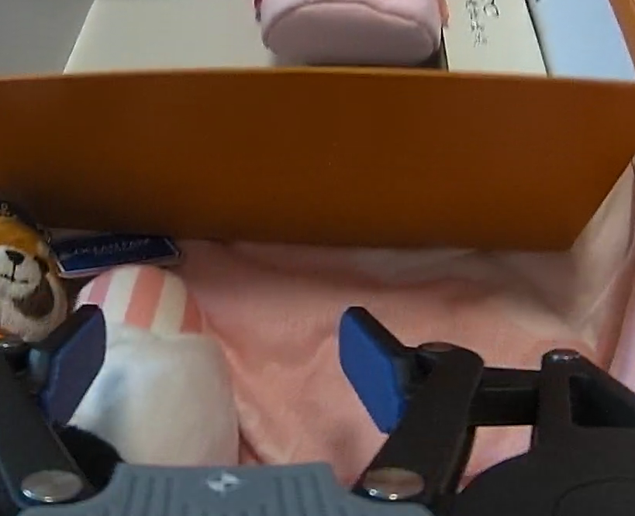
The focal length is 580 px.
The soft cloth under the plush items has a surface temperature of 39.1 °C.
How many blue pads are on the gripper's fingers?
There are two blue pads on the gripper's fingers.

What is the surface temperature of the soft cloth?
39.1 °C

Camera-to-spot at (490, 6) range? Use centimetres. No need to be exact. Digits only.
28

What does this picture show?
A black and grey gripper reaches toward a white plush item with a striped end, next to a small brown and white plush animal on soft cloth, with an orange-brown panel behind them.

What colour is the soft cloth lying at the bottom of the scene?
Light pink

